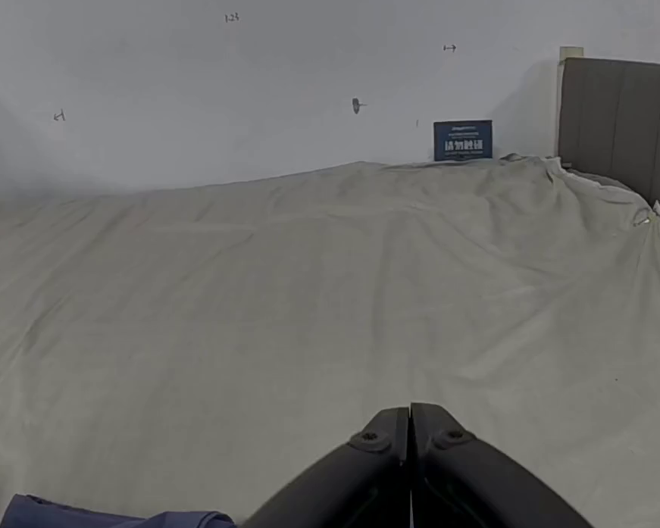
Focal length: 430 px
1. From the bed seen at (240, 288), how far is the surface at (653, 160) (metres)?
0.751m
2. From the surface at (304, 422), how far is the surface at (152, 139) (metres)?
1.118m
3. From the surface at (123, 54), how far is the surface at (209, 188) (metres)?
0.508m
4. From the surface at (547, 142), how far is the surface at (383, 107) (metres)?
0.523m
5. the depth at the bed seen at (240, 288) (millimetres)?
633mm
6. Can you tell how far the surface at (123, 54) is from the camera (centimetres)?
112.5cm
